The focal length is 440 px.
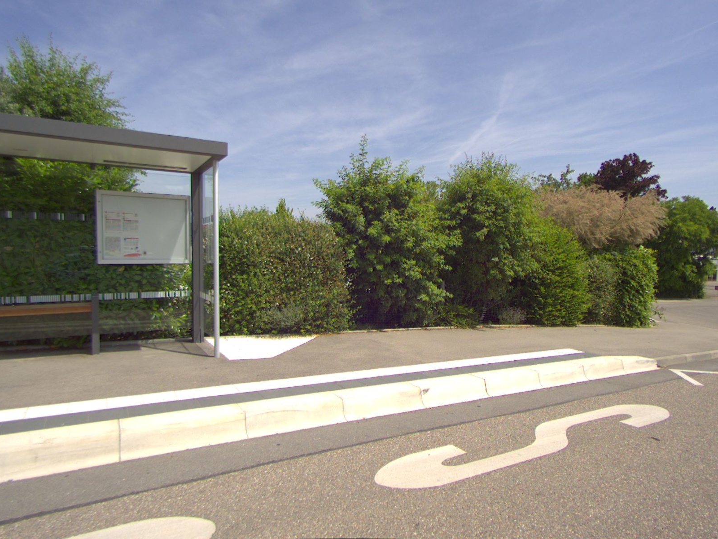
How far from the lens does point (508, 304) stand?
38.5ft

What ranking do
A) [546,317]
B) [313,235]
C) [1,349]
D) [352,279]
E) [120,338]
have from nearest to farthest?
[1,349] < [120,338] < [313,235] < [352,279] < [546,317]

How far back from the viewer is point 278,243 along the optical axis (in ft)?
25.3

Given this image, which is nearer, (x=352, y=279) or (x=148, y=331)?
(x=148, y=331)

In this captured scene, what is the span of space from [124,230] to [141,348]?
1617mm

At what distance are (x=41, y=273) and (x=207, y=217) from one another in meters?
2.36

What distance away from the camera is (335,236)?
27.1ft

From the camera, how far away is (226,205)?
803 centimetres

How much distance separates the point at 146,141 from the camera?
16.2 feet

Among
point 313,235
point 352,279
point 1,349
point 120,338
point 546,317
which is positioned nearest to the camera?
point 1,349

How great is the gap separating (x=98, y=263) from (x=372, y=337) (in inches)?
172

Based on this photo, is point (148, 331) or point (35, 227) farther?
point (148, 331)

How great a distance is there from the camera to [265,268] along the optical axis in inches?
297

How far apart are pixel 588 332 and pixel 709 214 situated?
133 ft

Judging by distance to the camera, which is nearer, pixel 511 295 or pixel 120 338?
pixel 120 338

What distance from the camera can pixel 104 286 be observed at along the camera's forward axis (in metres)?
6.22

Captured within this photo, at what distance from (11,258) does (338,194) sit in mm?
5433

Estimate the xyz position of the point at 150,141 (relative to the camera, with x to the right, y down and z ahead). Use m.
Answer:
(-2.31, -1.36, 4.87)

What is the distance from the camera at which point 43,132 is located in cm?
445

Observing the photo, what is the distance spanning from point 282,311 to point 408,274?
253 centimetres

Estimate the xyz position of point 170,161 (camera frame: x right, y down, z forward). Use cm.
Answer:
(-262, -144, 610)

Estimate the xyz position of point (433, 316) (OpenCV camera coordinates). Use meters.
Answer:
(1.66, 1.00, 9.86)

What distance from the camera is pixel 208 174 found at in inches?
219
